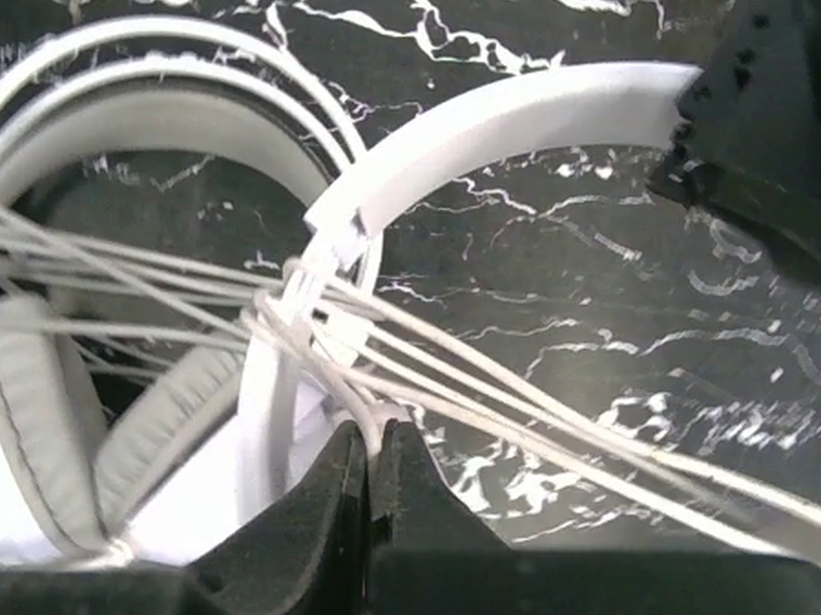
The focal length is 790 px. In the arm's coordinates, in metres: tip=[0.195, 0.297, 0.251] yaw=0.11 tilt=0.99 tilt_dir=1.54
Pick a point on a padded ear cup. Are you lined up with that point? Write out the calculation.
Padded ear cup: pixel (42, 398)
Where the gripper would land if it went straight down: (295, 429)
Gap right in the picture: about -0.091 m
Gap up in the picture: about 0.012 m
Picture right, in the arm's axes = (cos(yaw), sin(yaw)) = (cos(0.11), sin(0.11)) = (0.994, 0.110)
Picture up, in the arm's axes = (-sin(yaw), cos(yaw)) = (-0.110, 0.994)
Move = gap right * picture right + gap up * picture up = -0.091 * (0.994, 0.110) + 0.012 * (-0.110, 0.994) = (-0.092, 0.002) m
Target = tip + move = (0.195, 0.297) + (-0.092, 0.002) = (0.103, 0.299) m
Length of the move = sqrt((-0.092)^2 + 0.002^2) = 0.092 m
Lined up (within 0.02 m)? 0.092 >= 0.02, so no
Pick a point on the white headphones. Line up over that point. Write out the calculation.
White headphones: pixel (579, 106)
Where the gripper would land if it went straight down: (295, 429)
Gap right in the picture: about 0.053 m
Gap up in the picture: about 0.078 m
Picture right, in the arm's axes = (cos(yaw), sin(yaw)) = (cos(0.11), sin(0.11)) = (0.994, 0.110)
Picture up, in the arm's axes = (-sin(yaw), cos(yaw)) = (-0.110, 0.994)
Move = gap right * picture right + gap up * picture up = 0.053 * (0.994, 0.110) + 0.078 * (-0.110, 0.994) = (0.044, 0.083) m
Target = tip + move = (0.195, 0.297) + (0.044, 0.083) = (0.239, 0.380) m
Length of the move = sqrt(0.044^2 + 0.083^2) = 0.094 m
Lined up already (within 0.02 m)? 0.094 >= 0.02, so no
